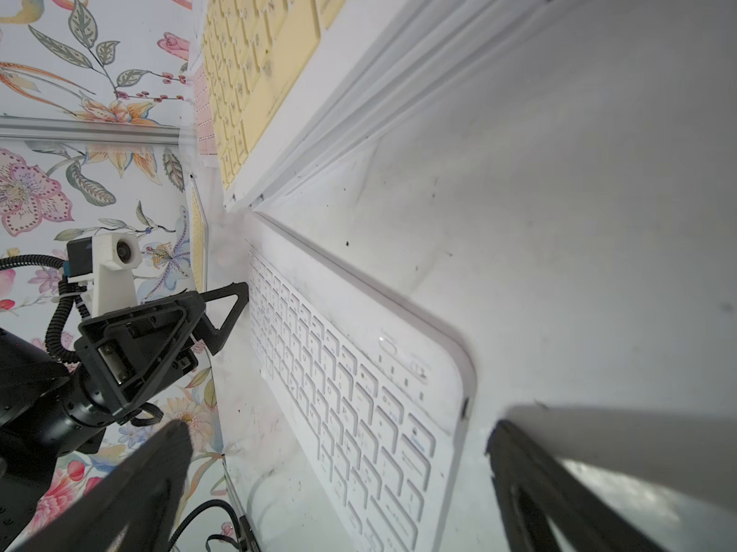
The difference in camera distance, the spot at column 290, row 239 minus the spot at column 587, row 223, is five inches.
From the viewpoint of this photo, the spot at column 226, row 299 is thirteen inches away.
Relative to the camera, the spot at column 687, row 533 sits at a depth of three inches.
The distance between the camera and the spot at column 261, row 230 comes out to ten inches.
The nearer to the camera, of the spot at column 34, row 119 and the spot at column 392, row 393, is the spot at column 392, row 393.
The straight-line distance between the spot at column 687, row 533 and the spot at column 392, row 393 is three inches.
